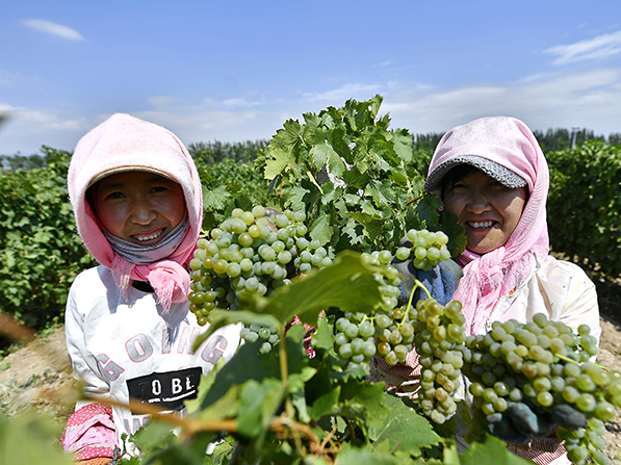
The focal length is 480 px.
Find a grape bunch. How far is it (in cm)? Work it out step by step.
Pixel: (547, 380)
Edge pixels: (468, 338), (614, 415)
Size in the image = sqrt((614 - 468)^2 + (415 - 338)^2) = 165 px
Actual size: about 19.4 cm
Depth = focal length * actual size / size in the image = 480 * 19.4 / 165 = 56.4 cm
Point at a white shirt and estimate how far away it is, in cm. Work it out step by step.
Pixel: (136, 347)
Edge pixels: (66, 312), (201, 375)
Size in the image = sqrt((201 - 66)^2 + (375 - 312)^2) = 149 px
Actual size: about 31.4 cm
Depth = focal length * actual size / size in the image = 480 * 31.4 / 149 = 101.2 cm
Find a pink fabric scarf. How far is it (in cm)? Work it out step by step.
Pixel: (529, 225)
Edge pixels: (482, 333), (502, 117)
Size in the image = sqrt((502 - 482)^2 + (333 - 117)^2) = 217 px
Actual size: about 42.0 cm
Depth = focal length * actual size / size in the image = 480 * 42.0 / 217 = 92.9 cm
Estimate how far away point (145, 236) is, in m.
0.998
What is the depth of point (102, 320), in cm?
101.7
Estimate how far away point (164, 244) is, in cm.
100.2
